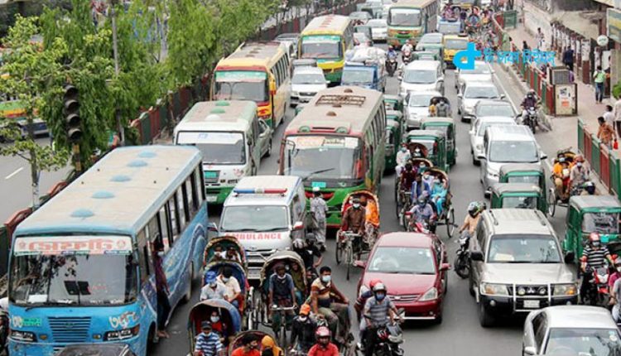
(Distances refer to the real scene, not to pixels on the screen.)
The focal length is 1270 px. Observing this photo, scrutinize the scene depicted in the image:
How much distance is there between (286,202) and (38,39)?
136ft

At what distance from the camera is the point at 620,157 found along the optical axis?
125 feet

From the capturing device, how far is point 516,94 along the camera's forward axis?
57.9 meters

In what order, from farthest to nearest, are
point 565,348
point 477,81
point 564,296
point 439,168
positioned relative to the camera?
point 477,81
point 439,168
point 564,296
point 565,348

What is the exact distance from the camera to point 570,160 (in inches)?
1329

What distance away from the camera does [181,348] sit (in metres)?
22.4

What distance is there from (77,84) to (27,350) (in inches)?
443

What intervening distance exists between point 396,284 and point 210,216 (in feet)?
39.3

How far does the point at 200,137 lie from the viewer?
112ft

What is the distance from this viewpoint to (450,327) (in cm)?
2333

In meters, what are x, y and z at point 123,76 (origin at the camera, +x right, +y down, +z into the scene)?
(-5.28, -2.87, 35.88)

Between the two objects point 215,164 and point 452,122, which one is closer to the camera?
point 215,164

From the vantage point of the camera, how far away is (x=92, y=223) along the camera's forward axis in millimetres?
20328

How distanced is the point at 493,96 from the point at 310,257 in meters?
26.1

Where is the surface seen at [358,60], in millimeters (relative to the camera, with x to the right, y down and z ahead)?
(2175, -5353, 58000)

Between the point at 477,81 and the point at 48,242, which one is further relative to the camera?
the point at 477,81

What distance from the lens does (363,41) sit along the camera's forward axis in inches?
2827

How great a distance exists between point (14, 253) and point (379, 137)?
664 inches

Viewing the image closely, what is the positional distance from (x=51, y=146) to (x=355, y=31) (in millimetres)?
46131

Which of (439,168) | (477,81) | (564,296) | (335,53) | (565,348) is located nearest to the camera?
(565,348)

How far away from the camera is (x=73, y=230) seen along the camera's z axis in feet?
66.0

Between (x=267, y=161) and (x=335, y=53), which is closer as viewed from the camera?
(x=267, y=161)

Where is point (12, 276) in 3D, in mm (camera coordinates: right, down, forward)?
(-4725, 1566, 20094)
